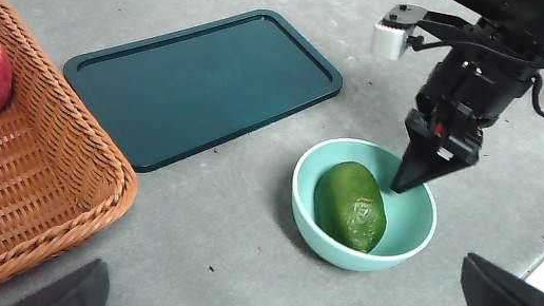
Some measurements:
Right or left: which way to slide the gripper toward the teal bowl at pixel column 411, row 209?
Going by the photo, right.
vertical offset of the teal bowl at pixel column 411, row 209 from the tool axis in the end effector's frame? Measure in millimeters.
Shift 117 mm down.
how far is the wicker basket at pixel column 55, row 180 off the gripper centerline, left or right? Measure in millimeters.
From here, 192 mm left.
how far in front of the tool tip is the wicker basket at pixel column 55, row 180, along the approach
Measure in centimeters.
It's 25.9 cm.
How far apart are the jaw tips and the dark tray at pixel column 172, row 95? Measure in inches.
15.7 in in a straight line.
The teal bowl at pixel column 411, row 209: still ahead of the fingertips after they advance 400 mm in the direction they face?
no
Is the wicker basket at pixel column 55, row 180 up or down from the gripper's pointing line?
It's down.
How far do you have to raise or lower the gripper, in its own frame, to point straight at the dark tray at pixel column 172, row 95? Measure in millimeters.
Shift 45 mm down.
